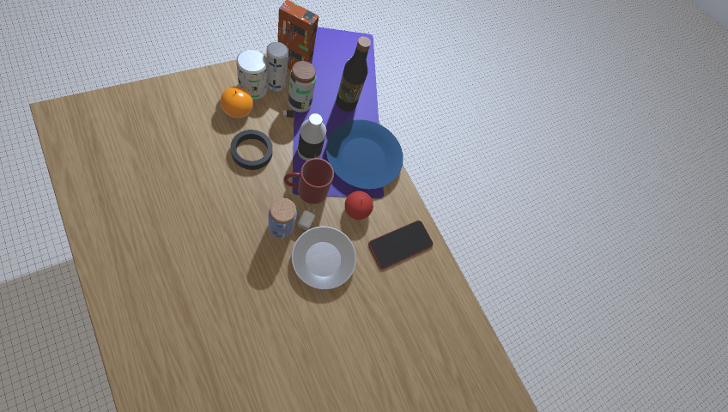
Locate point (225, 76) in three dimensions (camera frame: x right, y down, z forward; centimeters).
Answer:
(-37.0, -34.5, 108.9)

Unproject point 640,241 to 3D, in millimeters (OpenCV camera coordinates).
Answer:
(1326, 171, 1959)

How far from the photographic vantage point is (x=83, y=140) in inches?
37.06

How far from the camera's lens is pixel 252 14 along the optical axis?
1961 millimetres

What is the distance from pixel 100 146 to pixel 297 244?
511 mm

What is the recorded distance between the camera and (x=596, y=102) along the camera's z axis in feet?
7.409

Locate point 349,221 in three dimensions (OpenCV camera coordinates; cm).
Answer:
(-3.5, 3.7, 101.2)

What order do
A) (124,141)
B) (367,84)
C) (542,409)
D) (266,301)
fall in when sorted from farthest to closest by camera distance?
1. (542,409)
2. (367,84)
3. (124,141)
4. (266,301)

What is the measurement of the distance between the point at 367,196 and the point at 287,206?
8.06 inches

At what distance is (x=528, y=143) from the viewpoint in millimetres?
2037

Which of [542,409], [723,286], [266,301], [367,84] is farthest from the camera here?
[723,286]

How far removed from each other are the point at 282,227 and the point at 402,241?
30.4cm

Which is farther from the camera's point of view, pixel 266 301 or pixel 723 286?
pixel 723 286

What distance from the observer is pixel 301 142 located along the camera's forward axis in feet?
3.236

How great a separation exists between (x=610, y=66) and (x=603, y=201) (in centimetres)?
93.6

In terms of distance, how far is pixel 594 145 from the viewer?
6.996 ft

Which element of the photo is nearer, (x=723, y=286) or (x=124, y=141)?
(x=124, y=141)

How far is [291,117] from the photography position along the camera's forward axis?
42.69 inches

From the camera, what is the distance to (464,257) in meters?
1.722

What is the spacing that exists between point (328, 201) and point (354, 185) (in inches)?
3.03

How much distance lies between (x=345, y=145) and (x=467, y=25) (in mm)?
1578

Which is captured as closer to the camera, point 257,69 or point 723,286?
point 257,69

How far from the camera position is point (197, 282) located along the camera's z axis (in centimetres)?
87.9
